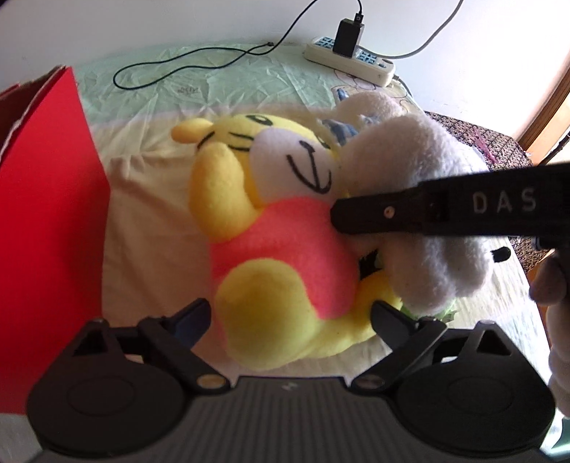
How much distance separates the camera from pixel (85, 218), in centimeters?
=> around 15.3 cm
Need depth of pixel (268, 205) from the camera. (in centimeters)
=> around 13.3 cm
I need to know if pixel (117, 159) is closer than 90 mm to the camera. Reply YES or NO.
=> NO
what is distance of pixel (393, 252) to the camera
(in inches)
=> around 4.5 in
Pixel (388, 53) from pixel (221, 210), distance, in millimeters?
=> around 625 mm
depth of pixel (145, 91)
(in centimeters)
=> around 30.7 cm
